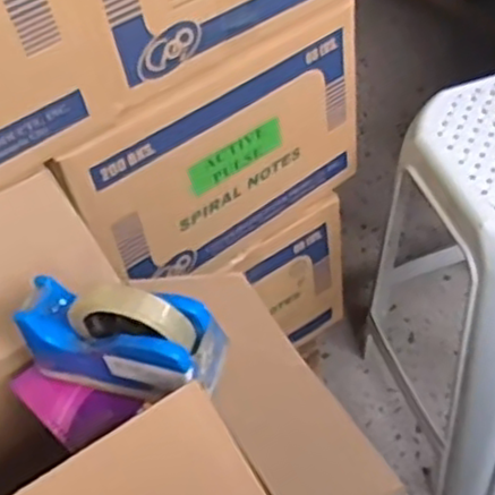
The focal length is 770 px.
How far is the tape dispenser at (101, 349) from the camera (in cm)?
64.3
